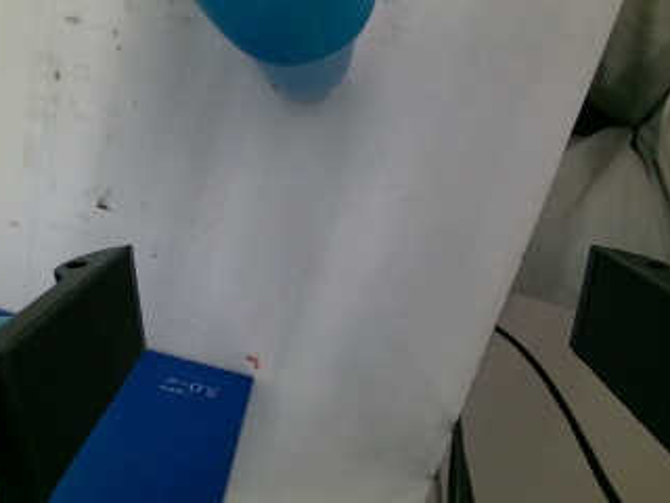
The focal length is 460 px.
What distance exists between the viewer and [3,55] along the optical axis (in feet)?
0.802

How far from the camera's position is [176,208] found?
0.889 ft

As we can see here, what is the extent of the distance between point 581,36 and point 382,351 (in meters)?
0.218

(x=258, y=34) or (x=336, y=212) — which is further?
(x=336, y=212)

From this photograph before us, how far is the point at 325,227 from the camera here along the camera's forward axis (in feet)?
0.911

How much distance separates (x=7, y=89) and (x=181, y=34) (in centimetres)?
10.5

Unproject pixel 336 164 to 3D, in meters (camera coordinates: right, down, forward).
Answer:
(0.000, -0.051, 0.268)

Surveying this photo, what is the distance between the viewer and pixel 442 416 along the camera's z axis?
31.6 cm

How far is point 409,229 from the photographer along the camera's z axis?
0.281m

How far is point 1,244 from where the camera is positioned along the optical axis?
0.272 meters

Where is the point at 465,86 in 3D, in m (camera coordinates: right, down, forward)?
(0.074, -0.093, 0.261)

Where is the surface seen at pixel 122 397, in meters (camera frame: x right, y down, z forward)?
(-0.119, 0.081, 0.249)

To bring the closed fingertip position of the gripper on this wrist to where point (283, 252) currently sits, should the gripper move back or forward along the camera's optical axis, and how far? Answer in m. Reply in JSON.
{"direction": "forward", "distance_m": 0.167}

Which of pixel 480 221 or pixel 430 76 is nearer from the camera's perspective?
pixel 430 76

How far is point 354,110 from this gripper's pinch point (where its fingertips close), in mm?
172

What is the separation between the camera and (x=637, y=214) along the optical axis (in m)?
0.412

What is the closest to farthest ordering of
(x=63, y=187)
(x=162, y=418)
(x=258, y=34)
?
(x=258, y=34)
(x=162, y=418)
(x=63, y=187)

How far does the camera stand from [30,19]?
24.1 centimetres

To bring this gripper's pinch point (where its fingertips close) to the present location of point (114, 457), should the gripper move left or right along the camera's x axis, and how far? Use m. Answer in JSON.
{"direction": "left", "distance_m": 0.109}

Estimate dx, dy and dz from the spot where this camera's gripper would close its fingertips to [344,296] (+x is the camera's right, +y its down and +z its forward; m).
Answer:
(0.001, 0.021, 0.176)

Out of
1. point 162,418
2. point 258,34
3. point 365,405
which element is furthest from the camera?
point 365,405

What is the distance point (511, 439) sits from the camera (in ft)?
1.657

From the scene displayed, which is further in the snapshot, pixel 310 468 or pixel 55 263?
pixel 310 468

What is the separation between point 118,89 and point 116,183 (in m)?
0.054

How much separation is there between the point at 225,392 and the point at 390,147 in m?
0.179

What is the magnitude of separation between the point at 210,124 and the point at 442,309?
0.599ft
